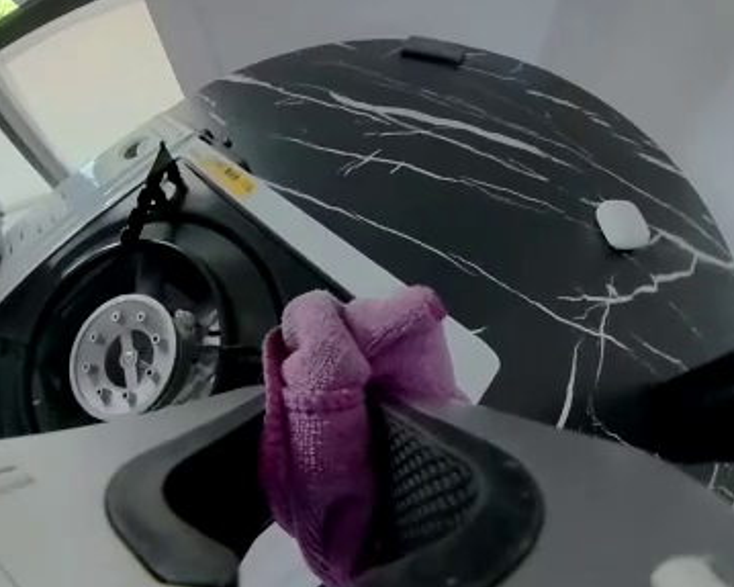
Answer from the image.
What's the range from the camera to the point at (105, 152) (centimeters)? No need to be exact. Number only. 19
The point at (352, 156) and the point at (123, 189): which one is nearer to the camera? point at (123, 189)
what depth is the point at (187, 221) at
Answer in centimeters. No need to be exact. Number only. 16
How far would I have to move to get from the point at (105, 152) to the point at (352, 156) in a straight line (centimeters)? No need to be exact. Number only. 24
